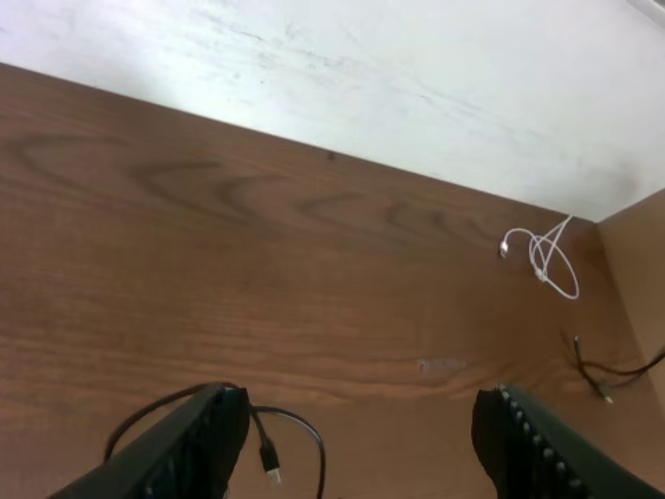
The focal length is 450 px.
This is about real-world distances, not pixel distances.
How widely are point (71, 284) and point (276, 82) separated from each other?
30.7 centimetres

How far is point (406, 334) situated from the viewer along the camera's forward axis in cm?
58.2

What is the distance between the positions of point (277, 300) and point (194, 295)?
0.299 ft

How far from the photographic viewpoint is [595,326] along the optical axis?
2.565 feet

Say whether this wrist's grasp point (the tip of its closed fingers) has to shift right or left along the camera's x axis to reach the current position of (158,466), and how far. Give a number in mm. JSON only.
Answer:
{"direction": "left", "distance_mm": 30}

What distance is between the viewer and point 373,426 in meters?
0.507

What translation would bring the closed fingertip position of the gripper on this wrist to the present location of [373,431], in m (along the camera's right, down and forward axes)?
(0.041, 0.172, 0.409)

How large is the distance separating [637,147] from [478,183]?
26.4cm

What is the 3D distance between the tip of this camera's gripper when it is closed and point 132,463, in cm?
4.6

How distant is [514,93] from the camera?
0.578m

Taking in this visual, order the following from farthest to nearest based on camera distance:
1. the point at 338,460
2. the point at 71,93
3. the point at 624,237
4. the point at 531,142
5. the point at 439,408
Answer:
the point at 624,237
the point at 531,142
the point at 439,408
the point at 71,93
the point at 338,460

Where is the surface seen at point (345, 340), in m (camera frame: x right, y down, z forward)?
(0.017, 0.108, 0.537)

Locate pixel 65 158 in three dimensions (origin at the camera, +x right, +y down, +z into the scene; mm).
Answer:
(-271, -93, 477)

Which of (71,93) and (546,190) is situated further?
(546,190)

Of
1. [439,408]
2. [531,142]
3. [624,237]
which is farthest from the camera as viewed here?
[624,237]

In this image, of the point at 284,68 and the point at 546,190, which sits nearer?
the point at 284,68

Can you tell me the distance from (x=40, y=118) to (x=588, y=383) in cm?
83.4

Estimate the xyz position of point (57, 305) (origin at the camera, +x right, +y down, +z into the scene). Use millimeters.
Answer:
(-246, 50, 419)

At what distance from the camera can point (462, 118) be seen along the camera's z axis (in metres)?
0.616

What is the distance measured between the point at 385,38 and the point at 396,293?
0.314 meters

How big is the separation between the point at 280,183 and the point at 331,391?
0.267 meters

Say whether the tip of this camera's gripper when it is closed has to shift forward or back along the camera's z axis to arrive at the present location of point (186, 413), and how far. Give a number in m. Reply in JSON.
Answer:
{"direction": "back", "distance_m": 0.019}

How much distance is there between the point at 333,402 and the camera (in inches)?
19.57

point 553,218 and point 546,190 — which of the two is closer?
point 546,190

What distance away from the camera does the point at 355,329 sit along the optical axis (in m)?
0.550

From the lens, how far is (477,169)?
730mm

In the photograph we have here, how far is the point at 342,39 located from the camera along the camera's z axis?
48.7 cm
